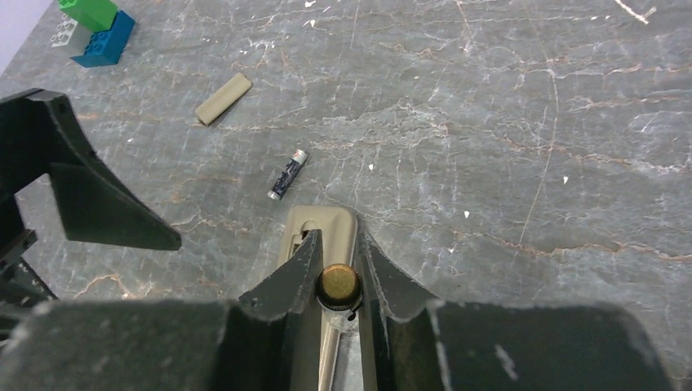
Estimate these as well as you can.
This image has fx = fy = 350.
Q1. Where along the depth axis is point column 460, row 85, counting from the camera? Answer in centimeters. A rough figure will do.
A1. It's roughly 24 cm from the lens.

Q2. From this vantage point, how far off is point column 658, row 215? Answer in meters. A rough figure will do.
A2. Looks like 0.18 m.

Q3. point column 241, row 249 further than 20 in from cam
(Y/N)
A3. N.

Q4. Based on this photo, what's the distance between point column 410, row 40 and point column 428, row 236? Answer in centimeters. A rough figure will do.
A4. Close to 15 cm.

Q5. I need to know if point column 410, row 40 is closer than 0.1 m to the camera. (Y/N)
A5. N.

